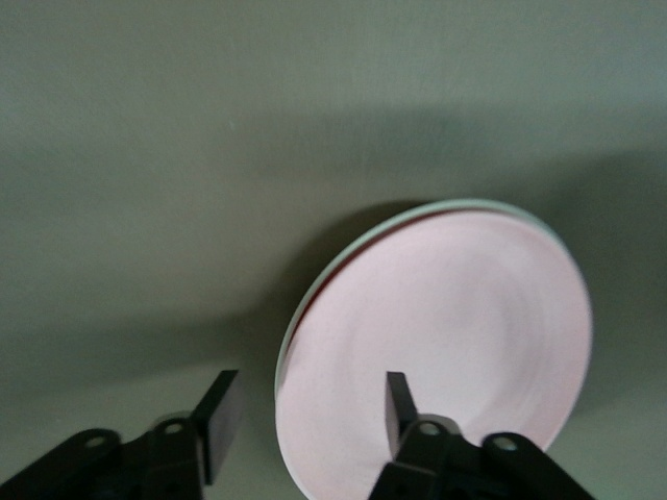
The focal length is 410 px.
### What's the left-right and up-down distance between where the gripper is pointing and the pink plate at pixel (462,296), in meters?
0.08m to the right, then 0.03m up

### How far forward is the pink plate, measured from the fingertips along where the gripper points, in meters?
roughly 0.07m

